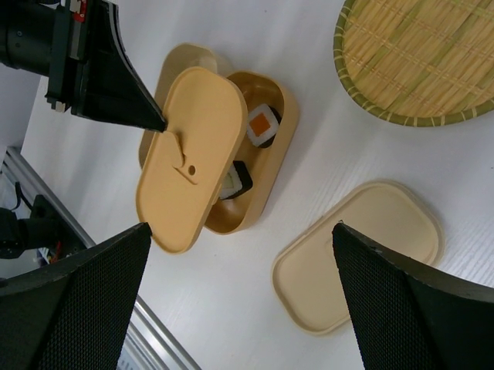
What's the camera's distance to the cream lid located at <392, 224> in centimeters? Just the number.
29.2
Does the round woven plate located at <424, 62> appear on the left or right relative to the tool tip?
right
Given the gripper's current pointing direction, how far ahead of the fingertips is the round woven plate located at <424, 62> in centimeters? Just the number.
18.6
Find the left/right offset of the tan lid located at <190, 176> relative to the tips of the gripper. [centimeters] Just the number. Use signs: + is left.
5.2
how much further forward from the jaw tips to the tan lid located at <190, 176>
[centimeters] Just the number.
12.2
